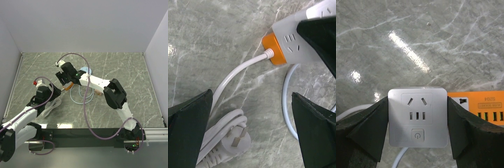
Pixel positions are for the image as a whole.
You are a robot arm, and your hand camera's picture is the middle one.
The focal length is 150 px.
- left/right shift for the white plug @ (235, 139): Left 18 mm
